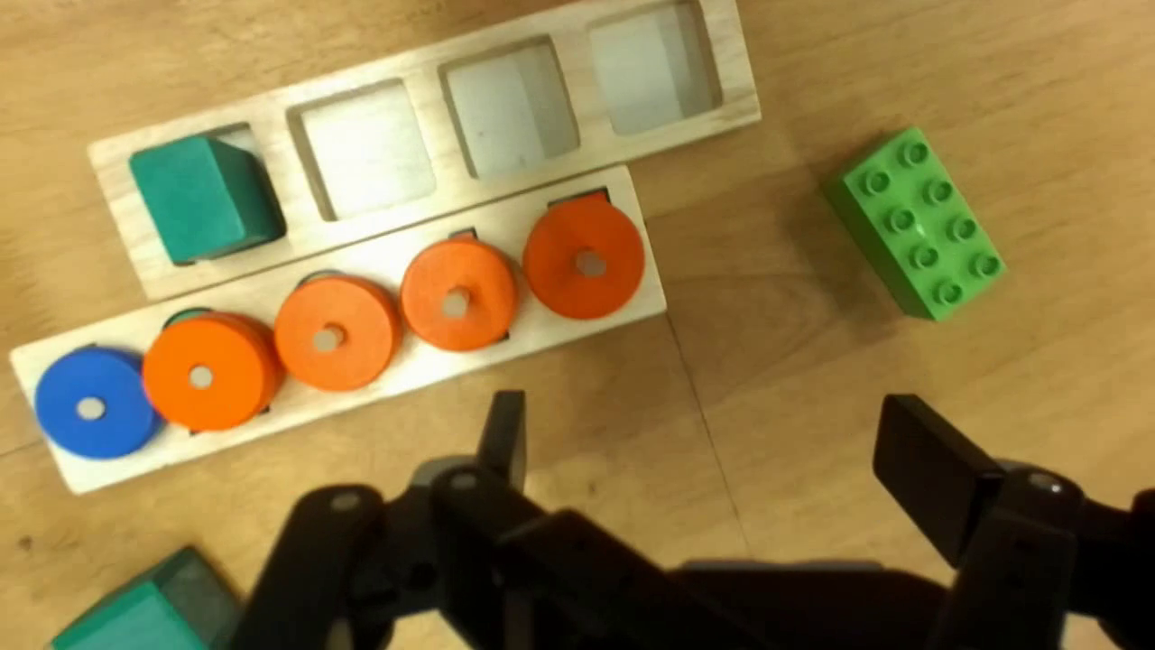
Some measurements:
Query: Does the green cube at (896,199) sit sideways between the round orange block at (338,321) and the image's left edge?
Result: no
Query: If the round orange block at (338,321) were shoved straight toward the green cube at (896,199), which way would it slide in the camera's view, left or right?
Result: right
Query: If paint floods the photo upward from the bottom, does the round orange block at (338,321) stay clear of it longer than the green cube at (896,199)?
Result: no
